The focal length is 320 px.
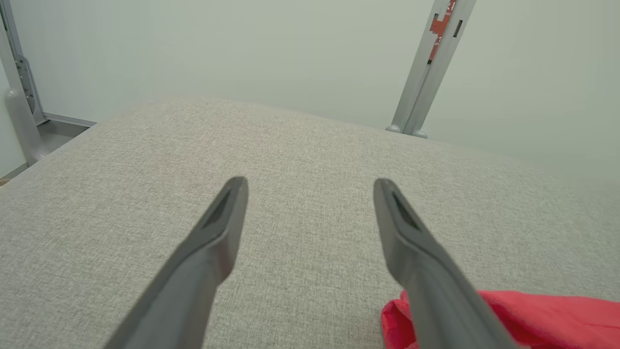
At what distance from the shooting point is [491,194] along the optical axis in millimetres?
343

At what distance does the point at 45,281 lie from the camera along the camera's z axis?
0.186 m

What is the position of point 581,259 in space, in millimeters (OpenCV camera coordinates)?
(242, 76, 281)

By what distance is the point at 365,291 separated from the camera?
0.218 meters

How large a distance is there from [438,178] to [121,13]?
2.506ft

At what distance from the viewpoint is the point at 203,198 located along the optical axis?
0.264 m

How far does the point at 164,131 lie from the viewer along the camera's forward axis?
0.348 m

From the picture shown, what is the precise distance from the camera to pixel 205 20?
688 millimetres

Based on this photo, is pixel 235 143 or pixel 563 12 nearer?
pixel 235 143

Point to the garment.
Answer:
(580, 337)

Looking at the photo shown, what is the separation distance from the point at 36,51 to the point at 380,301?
1.001m

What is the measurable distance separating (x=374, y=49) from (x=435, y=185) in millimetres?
465

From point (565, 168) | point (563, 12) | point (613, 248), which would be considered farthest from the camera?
point (565, 168)

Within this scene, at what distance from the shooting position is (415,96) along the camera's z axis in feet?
2.475

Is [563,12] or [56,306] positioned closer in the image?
[56,306]

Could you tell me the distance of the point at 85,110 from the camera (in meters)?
0.832

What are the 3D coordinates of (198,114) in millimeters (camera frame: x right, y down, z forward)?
(-143, -77, 394)

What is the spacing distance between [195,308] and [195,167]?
24.7cm
